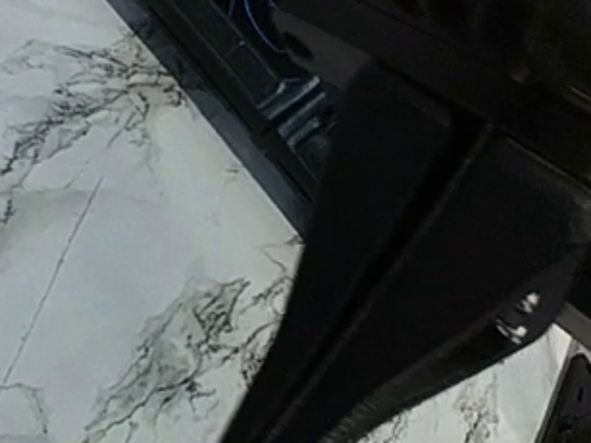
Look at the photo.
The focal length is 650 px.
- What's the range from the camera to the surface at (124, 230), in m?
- Approximately 0.289 m.
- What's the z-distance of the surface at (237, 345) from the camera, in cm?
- Approximately 29.8 cm.
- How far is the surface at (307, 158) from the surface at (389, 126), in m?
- Somewhere around 0.236 m.
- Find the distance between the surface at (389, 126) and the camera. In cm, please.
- Somewhere near 10.4 cm.
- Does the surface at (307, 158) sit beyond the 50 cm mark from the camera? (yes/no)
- No.
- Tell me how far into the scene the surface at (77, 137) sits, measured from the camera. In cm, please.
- That's 29.7 cm.
